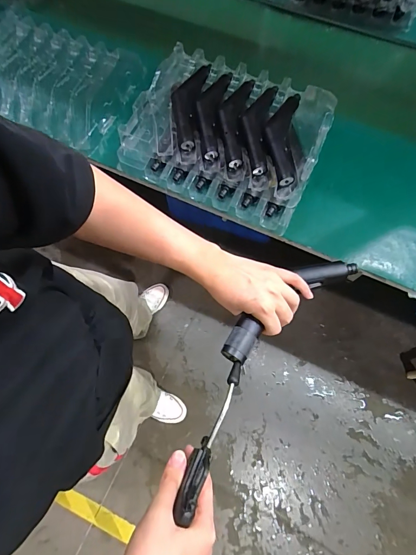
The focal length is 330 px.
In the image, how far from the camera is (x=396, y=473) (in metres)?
1.103

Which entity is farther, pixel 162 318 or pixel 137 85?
pixel 162 318

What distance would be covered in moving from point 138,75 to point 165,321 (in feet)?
2.806

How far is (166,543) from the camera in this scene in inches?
11.08

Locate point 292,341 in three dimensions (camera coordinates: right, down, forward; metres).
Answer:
(0.327, 0.246, 1.263)

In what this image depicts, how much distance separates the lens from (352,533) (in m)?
1.049

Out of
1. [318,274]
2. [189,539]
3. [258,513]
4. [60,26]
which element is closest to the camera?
[189,539]

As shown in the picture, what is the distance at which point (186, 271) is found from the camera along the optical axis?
0.393 metres

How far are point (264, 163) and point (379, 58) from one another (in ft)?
1.682

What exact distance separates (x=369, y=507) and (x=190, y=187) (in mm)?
1157

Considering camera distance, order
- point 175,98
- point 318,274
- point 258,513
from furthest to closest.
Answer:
point 258,513
point 175,98
point 318,274

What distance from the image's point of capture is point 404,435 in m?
1.148

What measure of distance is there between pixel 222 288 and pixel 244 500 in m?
1.010

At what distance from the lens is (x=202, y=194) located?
0.682 m

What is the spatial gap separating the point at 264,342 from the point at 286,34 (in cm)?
99.0

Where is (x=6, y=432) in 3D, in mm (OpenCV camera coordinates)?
(-150, 115, 246)

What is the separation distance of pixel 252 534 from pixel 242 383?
0.462 meters

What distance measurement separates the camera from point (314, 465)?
1.124 meters

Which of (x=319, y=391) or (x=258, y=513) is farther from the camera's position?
(x=319, y=391)

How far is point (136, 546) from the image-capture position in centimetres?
27.9

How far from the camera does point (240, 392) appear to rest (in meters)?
1.213

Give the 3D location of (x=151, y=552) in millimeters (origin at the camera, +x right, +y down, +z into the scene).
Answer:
(-47, 228, 275)
